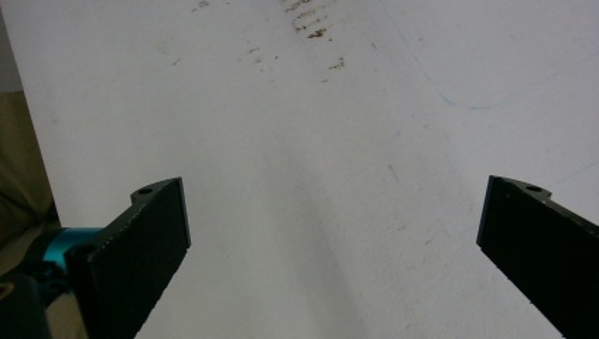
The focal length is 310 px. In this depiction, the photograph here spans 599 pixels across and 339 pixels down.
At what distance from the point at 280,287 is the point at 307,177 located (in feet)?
0.26

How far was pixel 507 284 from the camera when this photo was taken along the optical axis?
207mm

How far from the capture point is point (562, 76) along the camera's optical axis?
0.24 metres

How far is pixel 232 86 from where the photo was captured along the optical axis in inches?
9.70

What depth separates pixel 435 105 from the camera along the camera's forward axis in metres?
0.24

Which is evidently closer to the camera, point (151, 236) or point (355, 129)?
point (151, 236)

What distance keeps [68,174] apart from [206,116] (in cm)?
11.4

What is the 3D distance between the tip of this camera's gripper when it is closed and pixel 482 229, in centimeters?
5.3

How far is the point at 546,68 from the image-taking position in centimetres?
24.4

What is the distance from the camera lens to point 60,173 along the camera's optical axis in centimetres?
23.4

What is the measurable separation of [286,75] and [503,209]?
19.6 cm

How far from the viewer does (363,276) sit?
0.692 feet

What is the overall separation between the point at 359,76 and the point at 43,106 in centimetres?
25.7

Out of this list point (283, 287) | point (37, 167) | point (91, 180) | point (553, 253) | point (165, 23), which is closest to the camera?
point (553, 253)

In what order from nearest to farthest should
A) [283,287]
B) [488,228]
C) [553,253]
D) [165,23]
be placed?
[553,253]
[488,228]
[283,287]
[165,23]

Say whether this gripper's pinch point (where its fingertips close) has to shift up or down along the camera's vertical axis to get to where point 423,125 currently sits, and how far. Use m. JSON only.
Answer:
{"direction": "up", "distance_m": 0.040}

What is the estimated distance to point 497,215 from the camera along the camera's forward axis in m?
0.09

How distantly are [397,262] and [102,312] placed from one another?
19.0 cm

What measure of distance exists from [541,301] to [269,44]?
241 mm

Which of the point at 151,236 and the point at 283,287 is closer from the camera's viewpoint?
the point at 151,236

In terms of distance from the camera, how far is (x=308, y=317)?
20.6 cm

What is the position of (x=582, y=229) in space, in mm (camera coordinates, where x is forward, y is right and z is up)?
(63, 59, -13)

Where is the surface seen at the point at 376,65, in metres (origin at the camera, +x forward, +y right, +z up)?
(0.248, 0.063, 0.084)

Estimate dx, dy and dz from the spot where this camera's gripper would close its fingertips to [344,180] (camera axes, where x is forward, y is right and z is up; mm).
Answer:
(114, 24, -2)

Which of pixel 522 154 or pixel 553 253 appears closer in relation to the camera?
pixel 553 253

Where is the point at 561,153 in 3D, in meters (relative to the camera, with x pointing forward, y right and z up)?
(0.227, 0.196, 0.012)

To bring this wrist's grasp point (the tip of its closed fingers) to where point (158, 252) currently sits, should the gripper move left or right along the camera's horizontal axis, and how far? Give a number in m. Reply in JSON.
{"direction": "left", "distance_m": 0.047}
